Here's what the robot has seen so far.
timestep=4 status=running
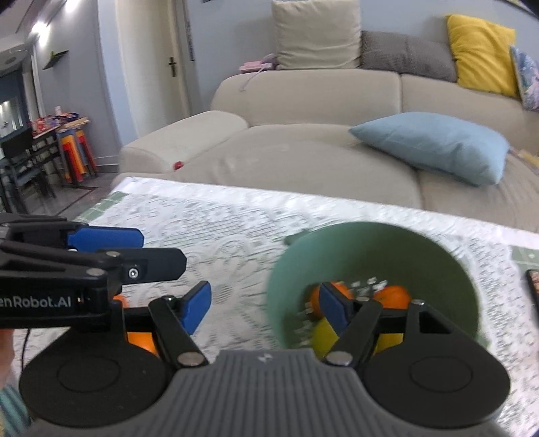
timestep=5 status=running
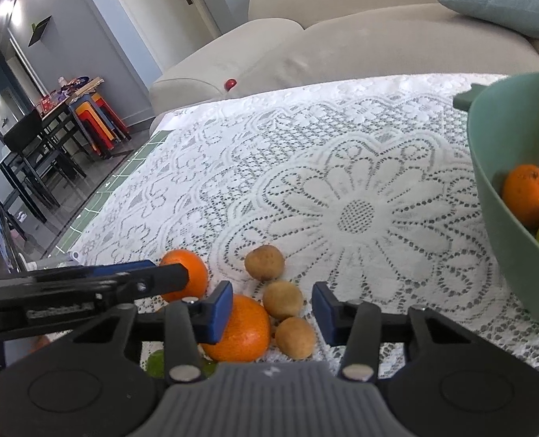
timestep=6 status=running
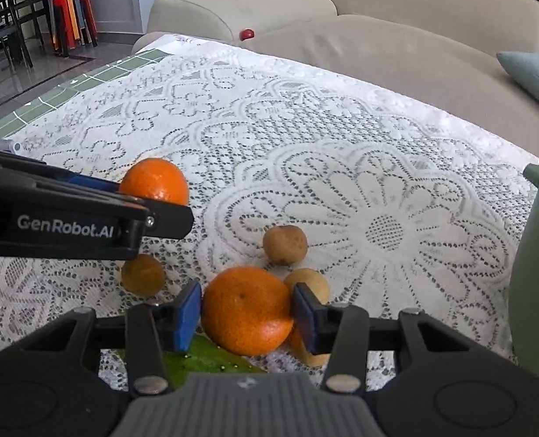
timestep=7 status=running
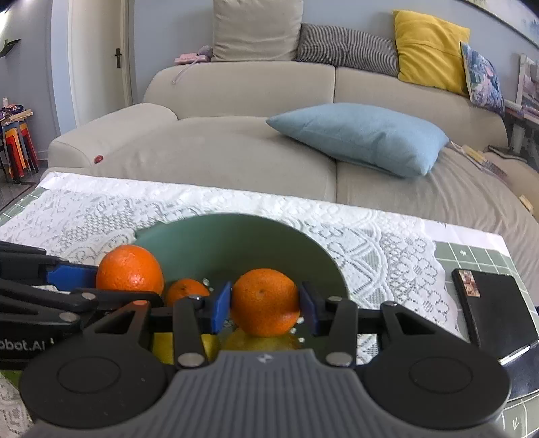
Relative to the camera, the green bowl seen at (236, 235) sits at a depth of 10 inches.
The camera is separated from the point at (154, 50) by 45 inches.
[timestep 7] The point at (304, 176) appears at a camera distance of 21 inches.
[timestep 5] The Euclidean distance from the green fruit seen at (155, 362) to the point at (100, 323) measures 4 inches.
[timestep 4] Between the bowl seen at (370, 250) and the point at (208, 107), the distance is 63 inches.
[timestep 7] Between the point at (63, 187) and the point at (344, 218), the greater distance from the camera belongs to the point at (63, 187).
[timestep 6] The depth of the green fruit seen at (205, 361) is 5 inches.
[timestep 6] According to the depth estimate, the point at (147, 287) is 7 inches from the camera.
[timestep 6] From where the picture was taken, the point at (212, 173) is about 11 inches away.
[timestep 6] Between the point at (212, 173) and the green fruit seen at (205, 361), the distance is 7 inches.
